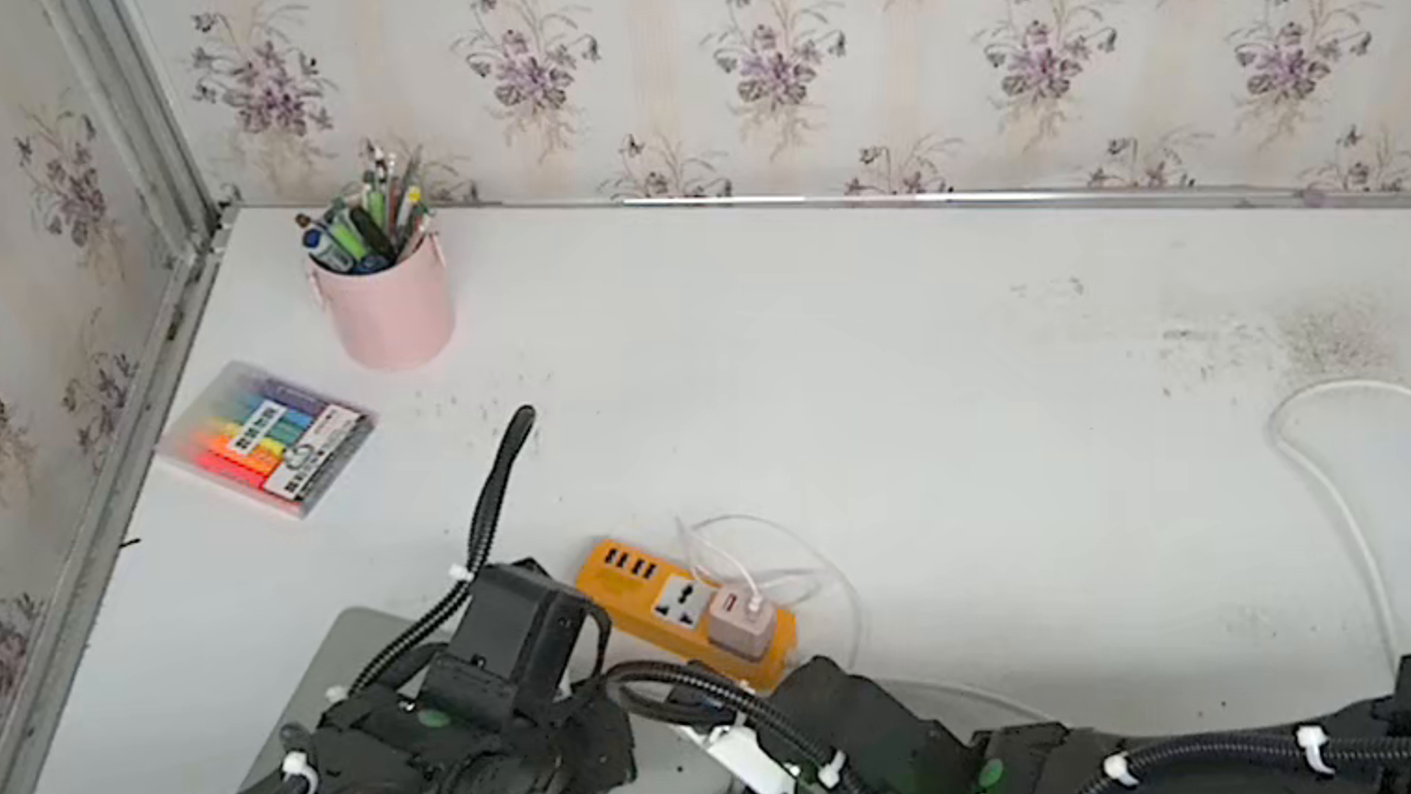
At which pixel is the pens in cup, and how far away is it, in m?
(365, 237), 1.022 m
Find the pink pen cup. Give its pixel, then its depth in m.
(402, 318), 1.062 m
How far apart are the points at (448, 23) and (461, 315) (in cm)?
24.2
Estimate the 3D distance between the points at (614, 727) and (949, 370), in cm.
43.7
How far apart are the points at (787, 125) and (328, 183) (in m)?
0.418
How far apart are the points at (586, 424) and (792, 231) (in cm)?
27.6
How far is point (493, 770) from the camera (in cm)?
65.0
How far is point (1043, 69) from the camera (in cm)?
117.6
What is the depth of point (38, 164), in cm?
102.6
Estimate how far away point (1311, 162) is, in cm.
125.2
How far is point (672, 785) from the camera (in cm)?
88.0
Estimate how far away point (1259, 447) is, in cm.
105.5
